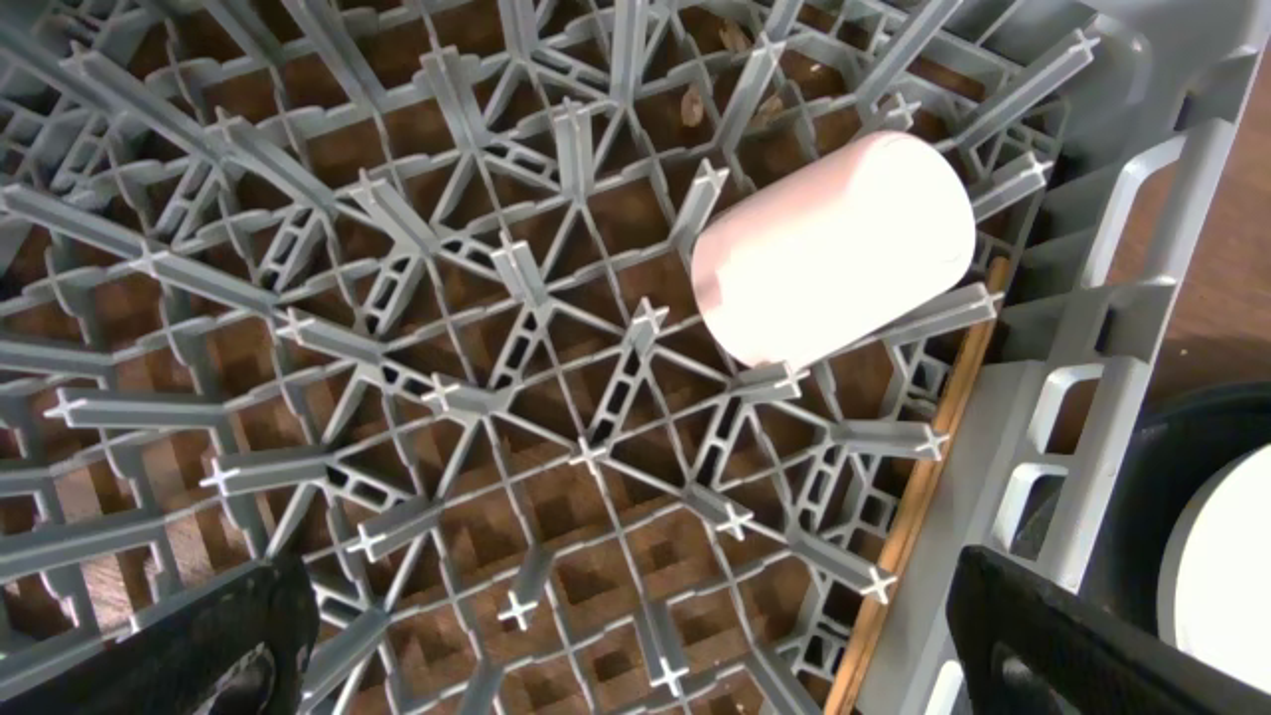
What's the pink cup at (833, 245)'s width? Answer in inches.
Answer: approximately 2.4 in
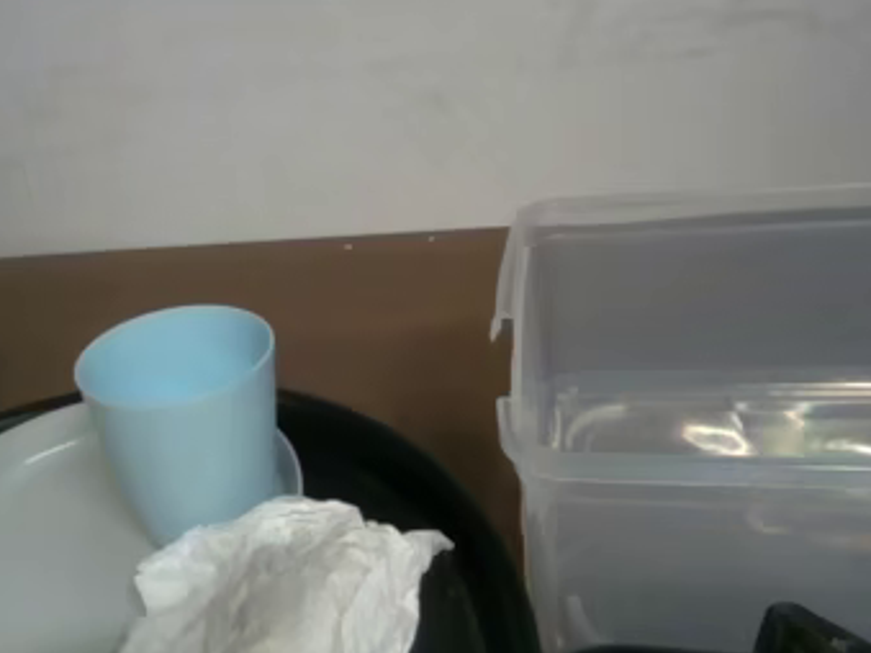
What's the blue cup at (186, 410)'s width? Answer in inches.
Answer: approximately 2.6 in
